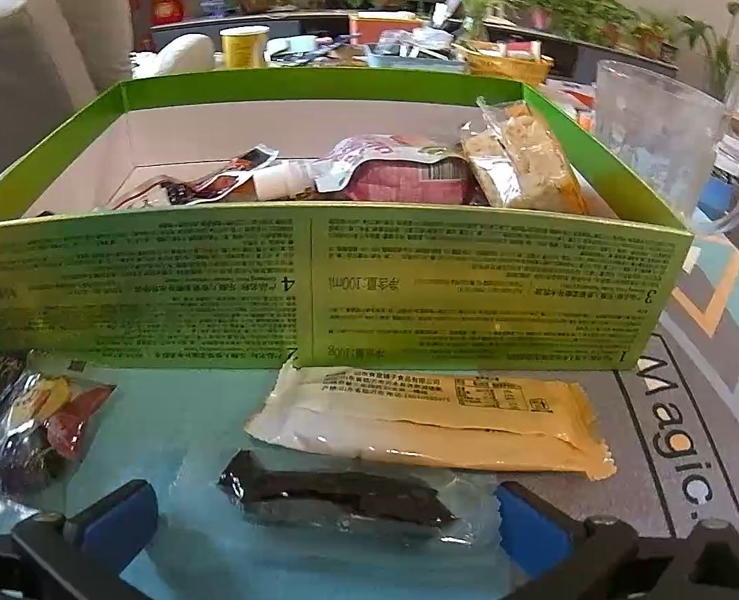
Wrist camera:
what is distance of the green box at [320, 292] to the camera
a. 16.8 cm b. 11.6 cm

a. 16.8 cm

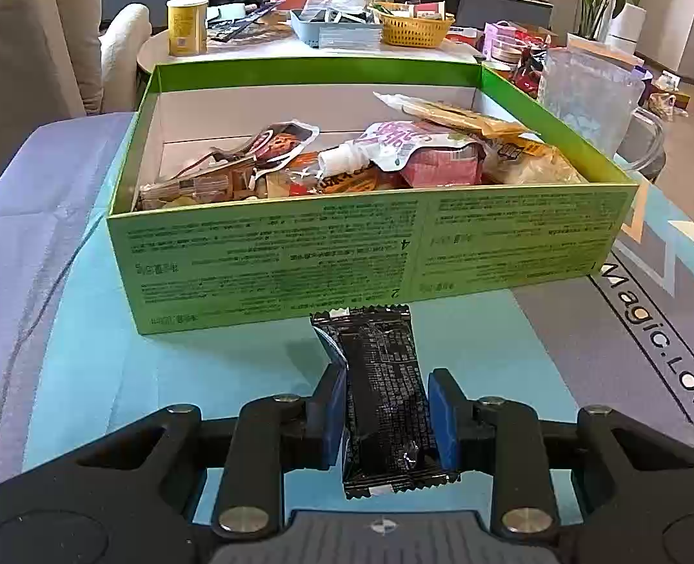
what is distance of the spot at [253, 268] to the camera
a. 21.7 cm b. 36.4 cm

a. 21.7 cm

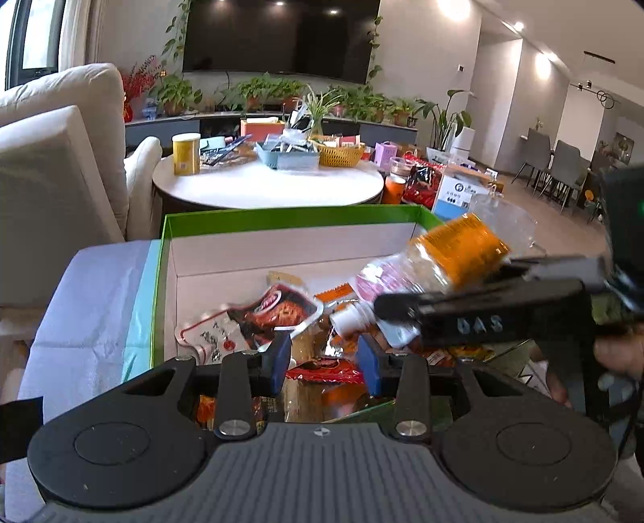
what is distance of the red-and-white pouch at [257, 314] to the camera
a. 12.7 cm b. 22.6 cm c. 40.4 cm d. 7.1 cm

b. 22.6 cm

